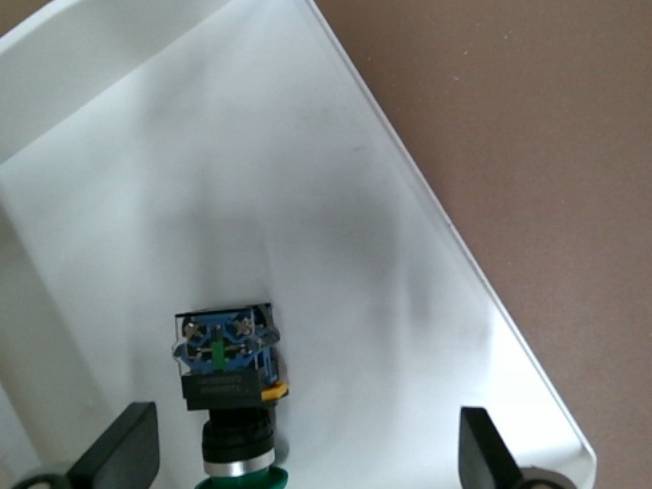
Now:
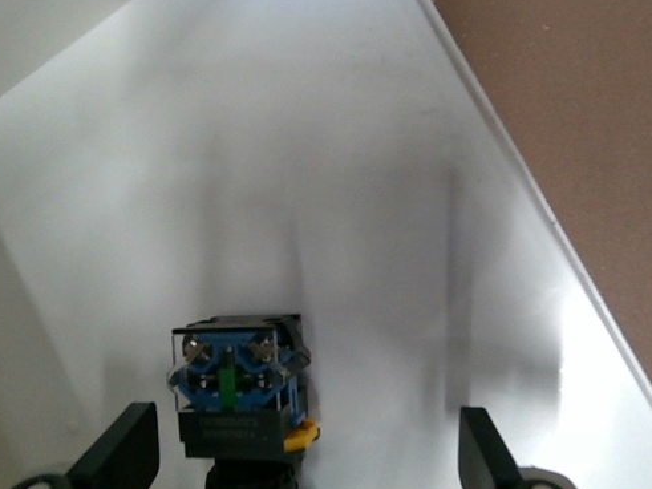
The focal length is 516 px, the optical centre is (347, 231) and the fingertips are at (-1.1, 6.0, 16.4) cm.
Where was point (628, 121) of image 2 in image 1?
[521, 149]
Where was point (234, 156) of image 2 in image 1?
[215, 185]
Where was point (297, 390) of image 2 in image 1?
[270, 359]
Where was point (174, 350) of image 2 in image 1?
[177, 329]
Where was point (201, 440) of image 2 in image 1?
[199, 396]
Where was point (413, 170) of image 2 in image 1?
[350, 192]
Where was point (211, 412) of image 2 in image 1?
[206, 374]
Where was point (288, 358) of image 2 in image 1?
[263, 334]
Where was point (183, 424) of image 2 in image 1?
[185, 385]
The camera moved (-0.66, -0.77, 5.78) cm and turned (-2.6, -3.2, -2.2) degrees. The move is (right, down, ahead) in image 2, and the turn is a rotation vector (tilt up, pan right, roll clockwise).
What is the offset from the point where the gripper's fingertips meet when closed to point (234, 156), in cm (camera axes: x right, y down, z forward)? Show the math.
In image 1: (215, 185)
Lens distortion: small
Without the rotation = (215, 185) rotated by (2.6, 3.2, 2.2) degrees = (247, 158)
Disparity in x = 247 − 234 = 13 px
Pixels from centre = 247 − 347 = -100 px
Depth = (focal length × move right − pixels from centre × move ahead) / disparity = (516 × (-0.66) − (-100) × 5.78) / 13 = (-340.56 − (-578)) / 13 = 237.44 / 13 = 18.3 cm
Right of the camera = (x − centre x) × depth / focal length = (234 − 347) × 18.3 / 516 = -4.0 cm
Down from the camera = (y − centre y) × depth / focal length = (156 − 231) × 18.3 / 516 = -2.7 cm
Offset = (right, down, depth) − fingertips = (-4.0, -2.7, 18.3) − (-1.1, 6.0, 16.4) = (-2.9, -8.7, 1.9) cm
Would the fingertips close on that exact spot? no
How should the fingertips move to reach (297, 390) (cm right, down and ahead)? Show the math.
In image 1: (270, 359)
Lens distortion: small
Without the rotation = (270, 359) rotated by (2.6, 3.2, 2.2) degrees = (296, 331)
Disparity in y = 331 − 390 = -59 px
Pixels from centre = 331 − 231 = 100 px
Depth = (focal length × move down − pixels from centre × move ahead) / disparity = (516 × (-0.77) − 100 × 5.78) / (-59) = (-397.32 − 578) / (-59) = -975.32 / (-59) = 16.5 cm
Right of the camera = (x − centre x) × depth / focal length = (297 − 347) × 16.5 / 516 = -1.6 cm
Down from the camera = (y − centre y) × depth / focal length = (390 − 231) × 16.5 / 516 = 5.1 cm
Offset = (right, down, depth) − fingertips = (-1.6, 5.1, 16.5) − (-1.1, 6.0, 16.4) = (-0.5, -0.9, 0.1) cm
Would the fingertips close on that exact spot? yes
